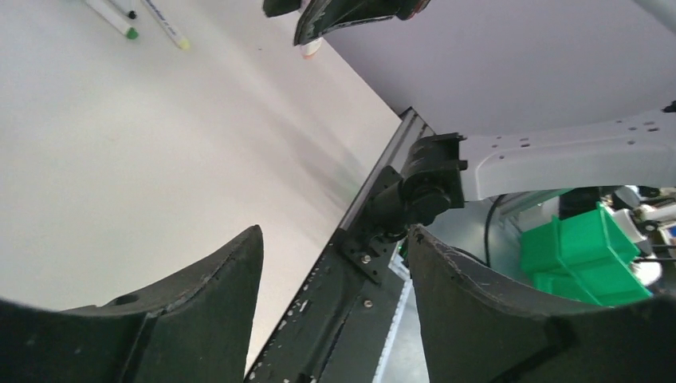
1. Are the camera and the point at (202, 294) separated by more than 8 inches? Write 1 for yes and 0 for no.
0
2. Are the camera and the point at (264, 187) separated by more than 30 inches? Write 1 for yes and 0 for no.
0
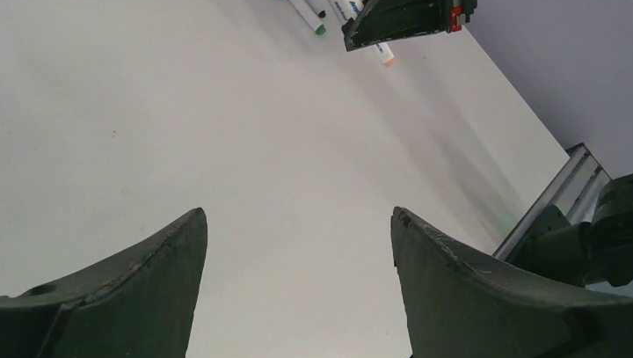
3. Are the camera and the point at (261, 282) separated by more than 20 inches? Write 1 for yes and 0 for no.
0
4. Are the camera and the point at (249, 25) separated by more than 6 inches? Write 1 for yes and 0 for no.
1
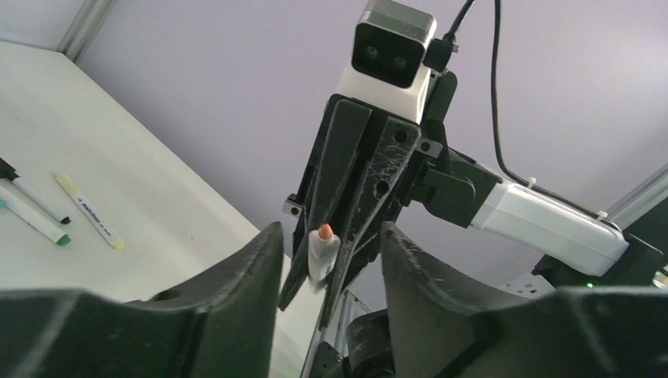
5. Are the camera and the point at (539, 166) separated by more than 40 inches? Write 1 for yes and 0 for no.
0
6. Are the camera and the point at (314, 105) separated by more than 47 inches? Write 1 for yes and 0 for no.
0
